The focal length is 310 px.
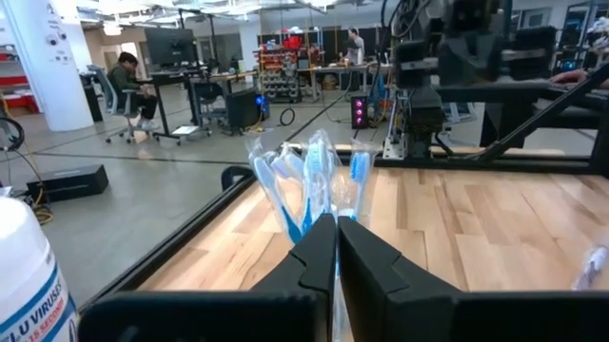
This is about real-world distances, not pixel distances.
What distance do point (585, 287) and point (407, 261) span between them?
1.380ft

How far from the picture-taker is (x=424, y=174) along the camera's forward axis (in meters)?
0.676

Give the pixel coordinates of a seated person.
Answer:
(128, 81)

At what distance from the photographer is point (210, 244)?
48.6cm

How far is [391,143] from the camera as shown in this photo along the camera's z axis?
0.751m

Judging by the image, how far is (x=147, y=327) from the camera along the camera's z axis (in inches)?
1.44

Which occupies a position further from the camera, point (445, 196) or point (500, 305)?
point (445, 196)

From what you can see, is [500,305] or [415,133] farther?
[415,133]

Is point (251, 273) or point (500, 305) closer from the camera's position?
point (500, 305)

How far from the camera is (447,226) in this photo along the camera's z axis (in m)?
0.484

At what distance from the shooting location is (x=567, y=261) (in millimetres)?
393

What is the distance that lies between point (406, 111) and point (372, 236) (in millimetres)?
659

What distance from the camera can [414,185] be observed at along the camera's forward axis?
624 millimetres

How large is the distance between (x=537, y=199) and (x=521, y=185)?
55mm

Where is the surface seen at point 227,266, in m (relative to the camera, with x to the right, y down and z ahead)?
(-0.112, 0.130, 0.434)

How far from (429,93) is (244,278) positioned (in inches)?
21.32

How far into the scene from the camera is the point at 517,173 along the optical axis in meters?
0.649

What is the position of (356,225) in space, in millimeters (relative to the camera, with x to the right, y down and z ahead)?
(15, 16, 97)
